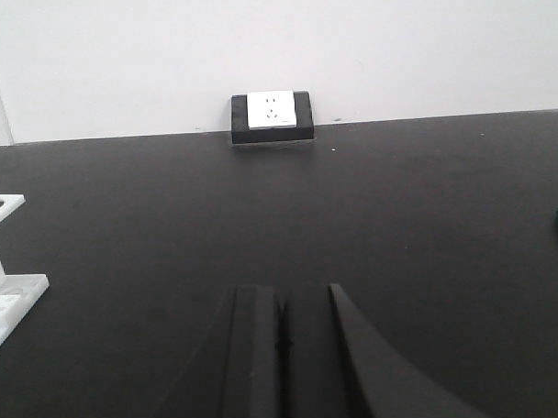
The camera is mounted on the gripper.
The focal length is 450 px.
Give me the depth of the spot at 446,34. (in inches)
32.4 in
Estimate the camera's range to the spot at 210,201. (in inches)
22.4 in
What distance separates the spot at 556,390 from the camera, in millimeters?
297 mm
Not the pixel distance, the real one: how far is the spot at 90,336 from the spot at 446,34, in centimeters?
77.1 cm
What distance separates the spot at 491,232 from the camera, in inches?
18.7 in
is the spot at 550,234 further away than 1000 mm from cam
nope
